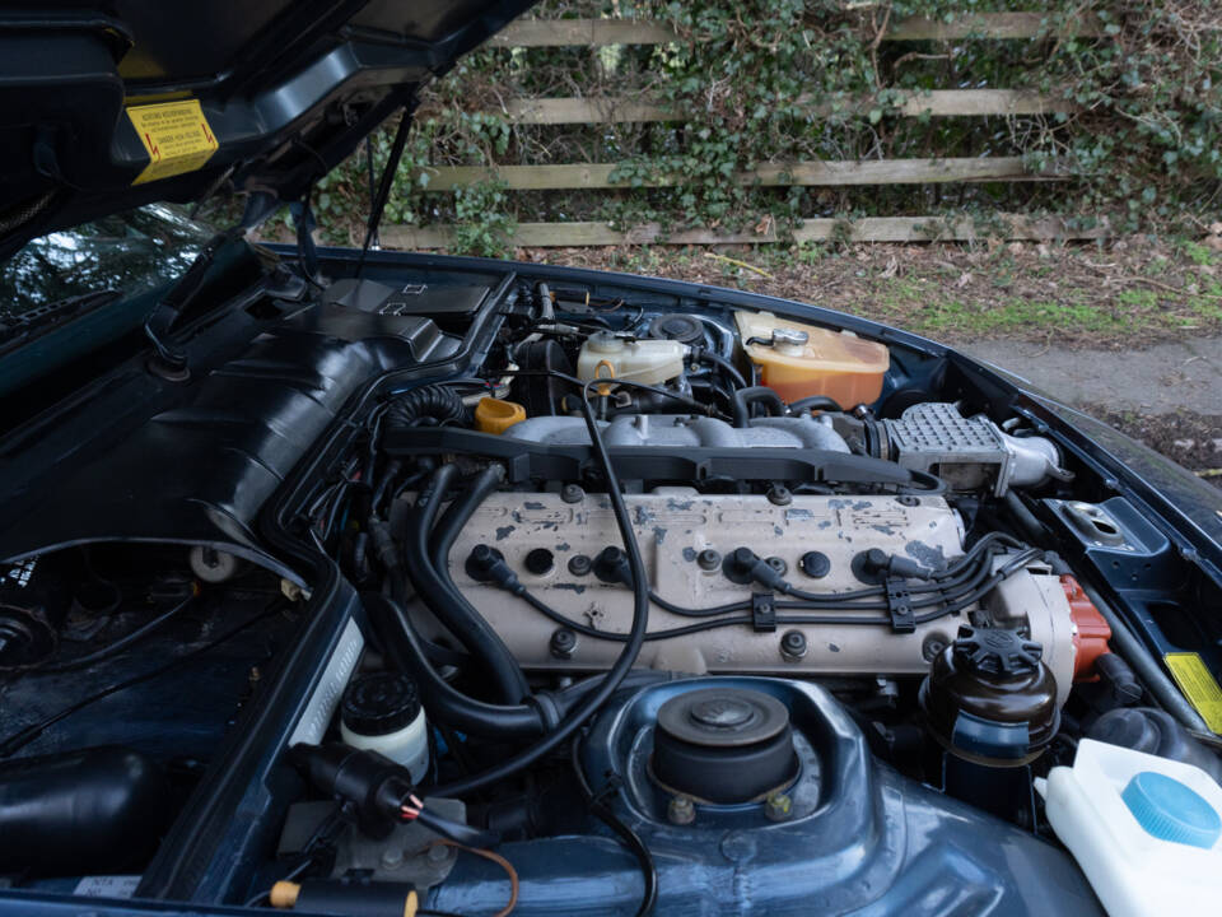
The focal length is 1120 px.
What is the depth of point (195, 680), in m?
0.953
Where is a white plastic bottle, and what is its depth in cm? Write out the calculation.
Pixel: (387, 720)
Edge pixels: (353, 678), (428, 772)
Span in the image = √((428 − 353)² + (772 − 678)²) = 120 px
Physical span ≈ 8.8 cm
Distance from the camera = focal length × physical span ÷ span in the image = 1120 × 8.8 ÷ 120 = 82.1 cm
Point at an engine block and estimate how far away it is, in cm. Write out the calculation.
Pixel: (700, 580)
Edge pixels: (451, 564), (1067, 605)
Span in the image = √((1067 − 451)² + (605 − 564)²) = 617 px
Physical span ≈ 60.6 cm
Distance from the camera = focal length × physical span ÷ span in the image = 1120 × 60.6 ÷ 617 = 110.0 cm
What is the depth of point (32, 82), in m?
0.770
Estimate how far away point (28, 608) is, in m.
0.932
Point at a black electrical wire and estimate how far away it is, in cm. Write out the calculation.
Pixel: (713, 622)
Edge pixels: (522, 599), (1038, 553)
Span in the image = √((1038 − 522)² + (599 − 553)²) = 518 px
Physical span ≈ 49.4 cm
Distance from the camera = focal length × physical span ÷ span in the image = 1120 × 49.4 ÷ 518 = 106.8 cm
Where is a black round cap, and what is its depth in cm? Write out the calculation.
Pixel: (723, 745)
Edge pixels: (653, 743), (792, 746)
Span in the image = √((792 − 653)² + (746 − 743)²) = 139 px
Physical span ≈ 10.1 cm
Distance from the camera = focal length × physical span ÷ span in the image = 1120 × 10.1 ÷ 139 = 81.4 cm
